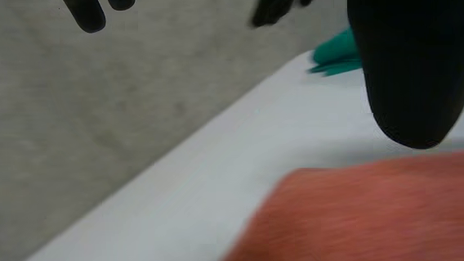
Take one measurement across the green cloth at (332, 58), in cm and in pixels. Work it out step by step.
True size ~ 7.1 cm
Endpoints: (327, 41), (337, 74)
Size in pixels = sqrt((337 - 327)**2 + (74 - 41)**2) = 34 px
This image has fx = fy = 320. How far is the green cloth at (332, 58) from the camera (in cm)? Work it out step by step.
Depth = focal length * true size / size in pixels = 320 * 7.1 / 34 = 66.8 cm
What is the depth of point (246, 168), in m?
0.47
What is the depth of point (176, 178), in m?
0.57
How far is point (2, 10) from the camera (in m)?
0.59
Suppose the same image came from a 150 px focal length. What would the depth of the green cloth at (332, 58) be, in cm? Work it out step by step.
Depth = focal length * true size / size in pixels = 150 * 7.1 / 34 = 31.3 cm
